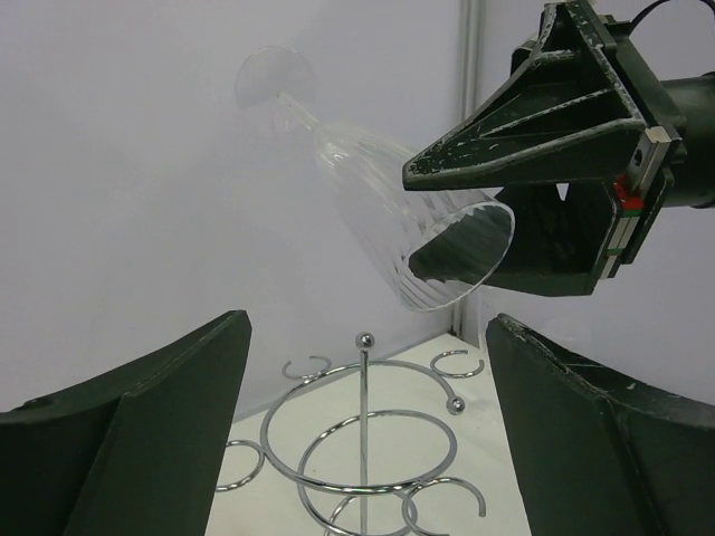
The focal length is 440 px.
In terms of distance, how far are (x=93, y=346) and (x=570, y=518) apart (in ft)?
2.054

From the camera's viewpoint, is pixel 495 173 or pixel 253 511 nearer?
pixel 495 173

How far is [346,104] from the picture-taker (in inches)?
27.64

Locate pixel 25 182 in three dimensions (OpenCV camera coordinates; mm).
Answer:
(-381, -97, 487)

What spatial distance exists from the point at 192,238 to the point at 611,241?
55.4 centimetres

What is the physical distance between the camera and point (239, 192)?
63.8cm

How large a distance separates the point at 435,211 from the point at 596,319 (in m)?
0.704

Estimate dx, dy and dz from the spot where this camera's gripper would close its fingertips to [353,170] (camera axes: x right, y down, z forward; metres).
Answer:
(-0.005, -0.065, 0.053)

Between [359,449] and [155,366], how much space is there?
592 mm

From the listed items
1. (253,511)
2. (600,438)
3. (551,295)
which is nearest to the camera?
(600,438)

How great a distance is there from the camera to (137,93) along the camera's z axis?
527mm

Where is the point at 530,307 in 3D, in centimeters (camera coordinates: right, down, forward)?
(32.9, 7.7, 85.7)

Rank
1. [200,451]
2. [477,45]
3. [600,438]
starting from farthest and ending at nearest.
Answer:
[477,45] → [200,451] → [600,438]

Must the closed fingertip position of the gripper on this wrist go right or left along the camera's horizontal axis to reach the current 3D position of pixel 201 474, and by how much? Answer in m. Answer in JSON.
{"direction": "left", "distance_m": 0.042}

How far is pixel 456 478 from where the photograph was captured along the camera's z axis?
1.857 feet

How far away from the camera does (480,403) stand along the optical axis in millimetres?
729

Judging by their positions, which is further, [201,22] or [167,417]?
[201,22]

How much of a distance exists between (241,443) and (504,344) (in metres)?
0.598

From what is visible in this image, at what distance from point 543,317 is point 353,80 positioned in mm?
554

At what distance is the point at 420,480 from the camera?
296mm

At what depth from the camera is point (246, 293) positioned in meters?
0.683

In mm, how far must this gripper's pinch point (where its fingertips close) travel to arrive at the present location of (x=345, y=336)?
689

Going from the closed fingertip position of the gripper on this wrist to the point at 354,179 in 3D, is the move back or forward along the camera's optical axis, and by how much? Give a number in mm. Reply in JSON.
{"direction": "forward", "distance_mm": 51}

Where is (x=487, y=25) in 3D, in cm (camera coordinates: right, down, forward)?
(22.4, -43.8, 77.8)

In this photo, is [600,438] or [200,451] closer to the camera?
[600,438]

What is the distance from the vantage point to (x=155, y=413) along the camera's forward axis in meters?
0.087

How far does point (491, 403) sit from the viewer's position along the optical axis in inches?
28.69
